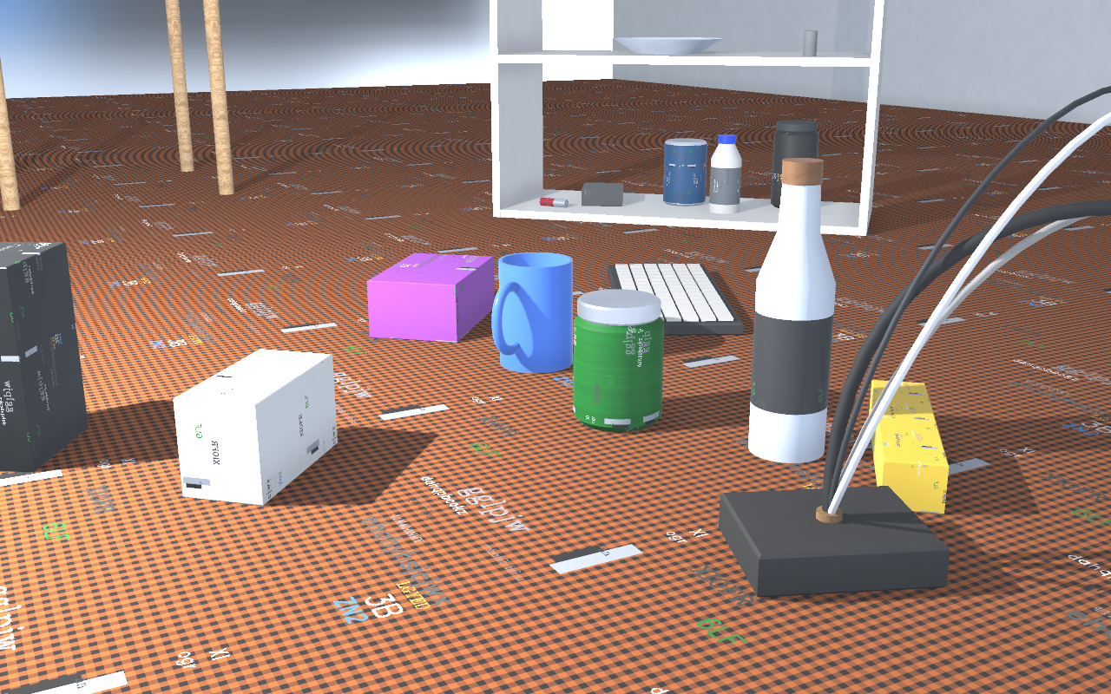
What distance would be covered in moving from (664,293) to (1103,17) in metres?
2.78

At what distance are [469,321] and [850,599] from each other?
65.7 cm

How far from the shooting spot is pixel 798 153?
191.8 centimetres

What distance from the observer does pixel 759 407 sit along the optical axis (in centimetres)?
89.1

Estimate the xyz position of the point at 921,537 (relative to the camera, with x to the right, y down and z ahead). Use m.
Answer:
(0.224, 0.117, 0.700)

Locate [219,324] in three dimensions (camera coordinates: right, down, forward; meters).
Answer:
(-0.379, -0.025, 1.285)

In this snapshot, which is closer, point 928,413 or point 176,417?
point 176,417

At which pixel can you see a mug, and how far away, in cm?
(534,312), 109.4 cm

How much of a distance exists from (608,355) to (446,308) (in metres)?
0.32

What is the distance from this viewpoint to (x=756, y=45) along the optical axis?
16.200 feet

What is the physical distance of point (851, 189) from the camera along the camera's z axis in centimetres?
225.6

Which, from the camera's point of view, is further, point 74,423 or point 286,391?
point 74,423

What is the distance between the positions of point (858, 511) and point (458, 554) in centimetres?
26.0

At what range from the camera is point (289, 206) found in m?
2.07

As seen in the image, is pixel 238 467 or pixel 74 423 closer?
pixel 238 467

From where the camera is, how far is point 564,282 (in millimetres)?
1099

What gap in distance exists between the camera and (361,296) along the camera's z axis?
1.41 metres

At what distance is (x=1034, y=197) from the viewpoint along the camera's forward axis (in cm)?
215.8
